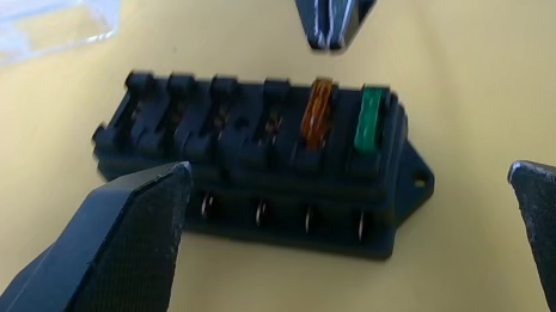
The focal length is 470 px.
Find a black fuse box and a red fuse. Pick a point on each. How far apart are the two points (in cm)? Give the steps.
Black fuse box: pixel (286, 175), depth ≈ 13.4 cm
Red fuse: pixel (315, 124), depth ≈ 13.4 cm
Offset across the image ≈ 1.7 cm
Depth offset = 13.4 − 13.4 = 0.0 cm
Distance = √(offset across the image² + depth offset²) = √(1.7² + 0.0²) = 1.7 cm
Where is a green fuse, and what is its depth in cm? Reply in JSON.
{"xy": [366, 134], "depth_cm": 13.0}
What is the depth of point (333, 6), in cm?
10.0
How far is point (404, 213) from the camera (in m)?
0.142
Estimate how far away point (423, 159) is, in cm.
15.3
